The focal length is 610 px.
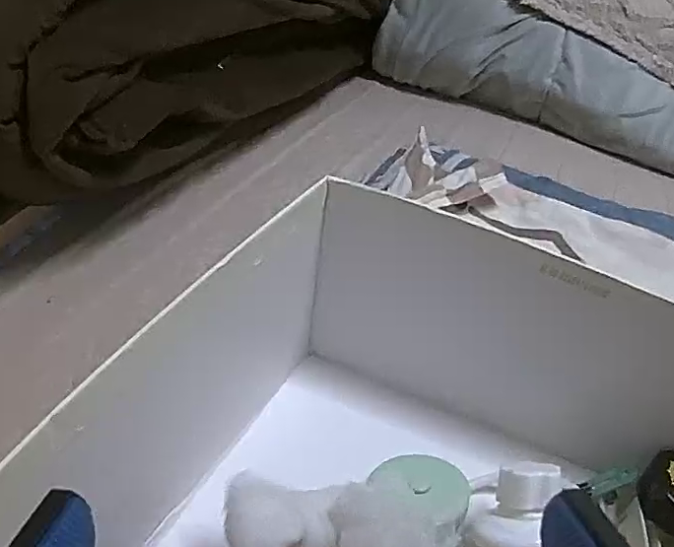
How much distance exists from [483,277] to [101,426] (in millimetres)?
182

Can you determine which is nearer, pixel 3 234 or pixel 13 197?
pixel 13 197

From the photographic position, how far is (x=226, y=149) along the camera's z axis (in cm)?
60.1

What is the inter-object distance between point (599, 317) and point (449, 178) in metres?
0.25

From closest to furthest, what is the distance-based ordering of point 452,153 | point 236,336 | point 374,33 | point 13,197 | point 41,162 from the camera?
point 236,336
point 41,162
point 13,197
point 452,153
point 374,33

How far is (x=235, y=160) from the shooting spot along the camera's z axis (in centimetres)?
58.3

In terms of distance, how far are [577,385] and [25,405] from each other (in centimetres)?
31.1

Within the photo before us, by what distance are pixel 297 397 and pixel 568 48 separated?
0.58 metres

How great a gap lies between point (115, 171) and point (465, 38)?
486mm

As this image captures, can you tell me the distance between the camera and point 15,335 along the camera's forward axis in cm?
36.9

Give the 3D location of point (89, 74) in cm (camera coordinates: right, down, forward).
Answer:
(-16.4, -13.7, 36.9)

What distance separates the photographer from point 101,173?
0.40m

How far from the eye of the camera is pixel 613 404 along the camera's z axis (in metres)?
0.28

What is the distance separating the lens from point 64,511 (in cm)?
9.1

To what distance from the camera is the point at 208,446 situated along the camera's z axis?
266mm

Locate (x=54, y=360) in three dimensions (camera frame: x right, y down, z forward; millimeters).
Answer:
(-180, 53, 354)

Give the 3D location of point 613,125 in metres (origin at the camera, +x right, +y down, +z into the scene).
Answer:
(0.337, -0.186, 0.672)

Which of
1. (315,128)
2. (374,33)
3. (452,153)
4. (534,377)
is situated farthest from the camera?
(374,33)

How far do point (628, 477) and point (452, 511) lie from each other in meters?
0.10

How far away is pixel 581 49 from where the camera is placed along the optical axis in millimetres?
674

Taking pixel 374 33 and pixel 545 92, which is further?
pixel 374 33

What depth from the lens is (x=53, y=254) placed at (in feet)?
1.46

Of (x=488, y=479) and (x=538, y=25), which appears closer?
(x=488, y=479)
